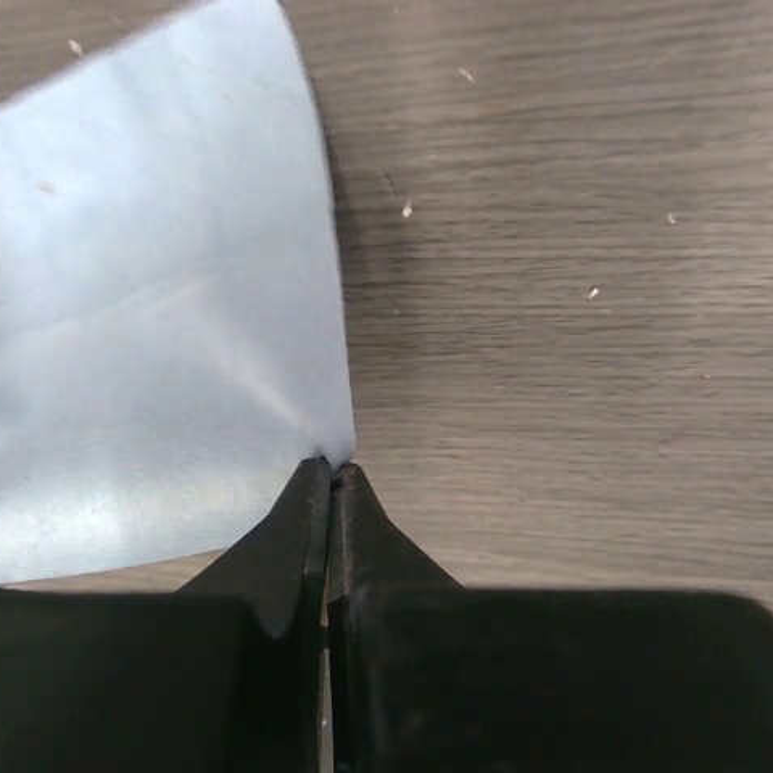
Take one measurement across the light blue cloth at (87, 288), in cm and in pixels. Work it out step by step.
Physical size ≈ 13.1 cm
Opposite edges: (67, 71), (113, 568)
Size in pixels = √((113 − 67)² + (568 − 71)²) = 499 px
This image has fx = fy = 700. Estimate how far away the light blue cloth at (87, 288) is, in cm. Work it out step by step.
Depth = focal length × physical size ÷ size in pixels = 700 × 13.1 ÷ 499 = 18.4 cm
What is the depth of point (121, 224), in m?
0.18
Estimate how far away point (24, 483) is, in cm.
18.7
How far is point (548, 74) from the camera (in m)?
0.15
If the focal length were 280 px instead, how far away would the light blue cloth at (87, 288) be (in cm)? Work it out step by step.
Depth = focal length × physical size ÷ size in pixels = 280 × 13.1 ÷ 499 = 7.4 cm
